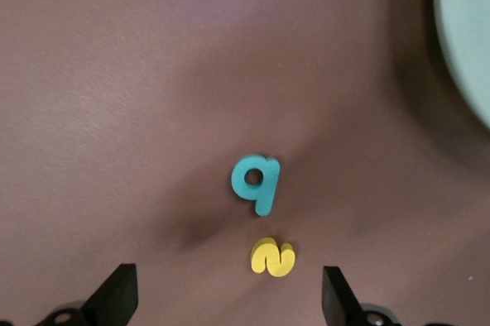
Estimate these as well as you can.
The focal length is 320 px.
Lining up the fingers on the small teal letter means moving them 1.6 cm to the right and 3.9 cm up.
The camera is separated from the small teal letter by 17.3 cm.
